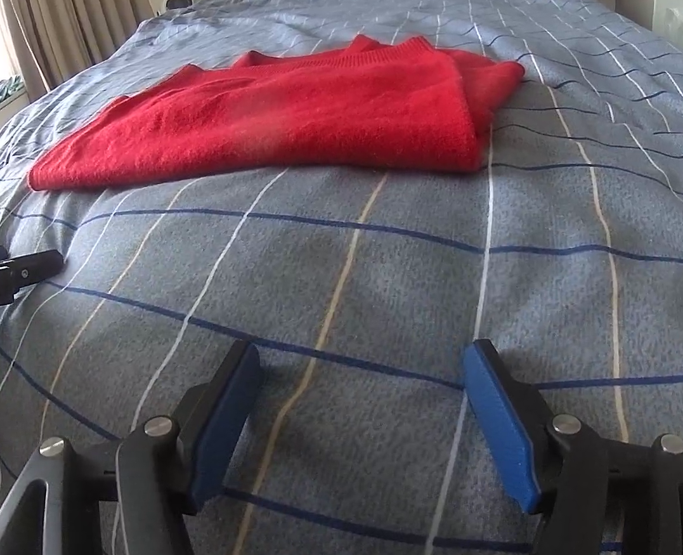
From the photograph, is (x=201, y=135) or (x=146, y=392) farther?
(x=201, y=135)

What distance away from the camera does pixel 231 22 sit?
83.9 cm

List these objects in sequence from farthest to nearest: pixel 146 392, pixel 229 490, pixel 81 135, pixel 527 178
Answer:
pixel 81 135 > pixel 527 178 > pixel 146 392 > pixel 229 490

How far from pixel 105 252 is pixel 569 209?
0.213 meters

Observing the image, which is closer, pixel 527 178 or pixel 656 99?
pixel 527 178

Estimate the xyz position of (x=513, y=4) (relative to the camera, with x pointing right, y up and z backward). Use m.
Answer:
(0.333, 0.527, -0.569)

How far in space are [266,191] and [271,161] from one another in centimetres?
2.6

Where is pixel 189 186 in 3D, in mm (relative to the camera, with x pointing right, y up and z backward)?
(-78, 45, -185)

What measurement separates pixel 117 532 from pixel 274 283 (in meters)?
0.100

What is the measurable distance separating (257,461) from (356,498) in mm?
28

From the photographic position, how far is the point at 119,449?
64 millimetres

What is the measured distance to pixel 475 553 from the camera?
72 millimetres

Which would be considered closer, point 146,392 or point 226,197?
point 146,392

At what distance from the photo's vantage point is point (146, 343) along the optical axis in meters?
0.126

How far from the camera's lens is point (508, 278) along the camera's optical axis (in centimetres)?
12.0

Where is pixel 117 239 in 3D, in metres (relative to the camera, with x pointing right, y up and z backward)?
(-0.114, 0.017, -0.174)

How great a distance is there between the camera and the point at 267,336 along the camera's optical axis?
0.394ft

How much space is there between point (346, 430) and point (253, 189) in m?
0.117

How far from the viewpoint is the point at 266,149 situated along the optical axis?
18.6 cm

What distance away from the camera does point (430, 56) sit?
28.1cm

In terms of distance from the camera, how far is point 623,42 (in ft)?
0.984

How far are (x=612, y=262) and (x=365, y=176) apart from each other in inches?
4.31

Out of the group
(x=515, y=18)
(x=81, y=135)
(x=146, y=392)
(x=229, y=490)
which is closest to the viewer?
(x=229, y=490)
